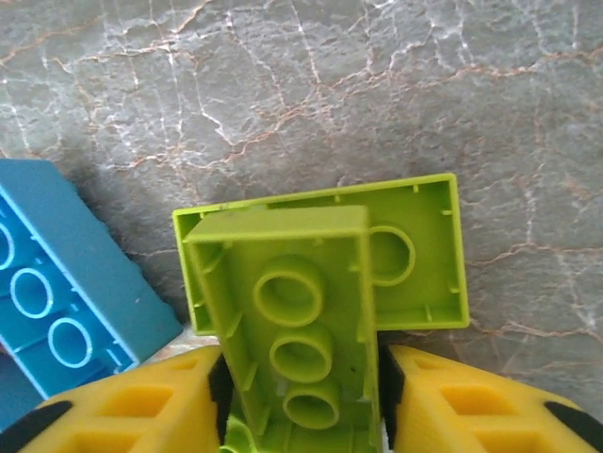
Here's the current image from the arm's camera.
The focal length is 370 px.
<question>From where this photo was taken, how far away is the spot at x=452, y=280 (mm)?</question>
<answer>77 mm</answer>
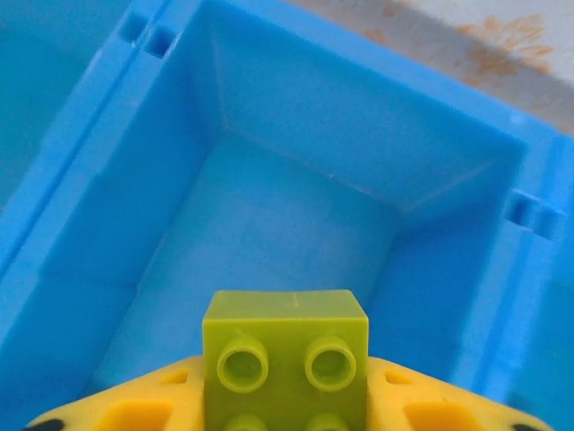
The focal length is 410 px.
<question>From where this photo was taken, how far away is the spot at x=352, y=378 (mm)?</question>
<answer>75 mm</answer>
